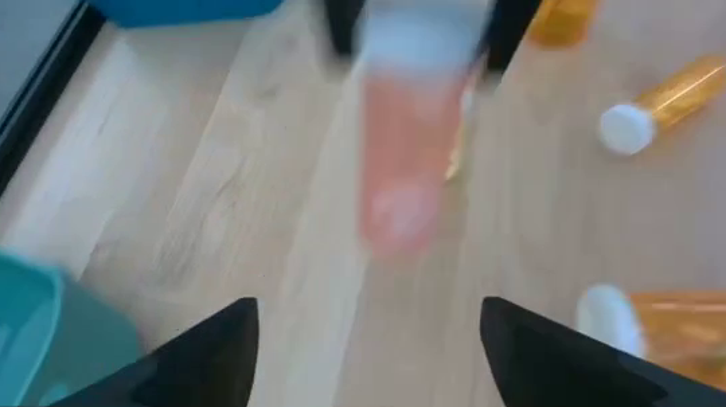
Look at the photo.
[INFO] finger alignment to the pale orange medicine bottle at (635,120): 0.138 m right, then 0.040 m up
[INFO] fingertip plane to the pale orange medicine bottle at (635,120): 0.124 m
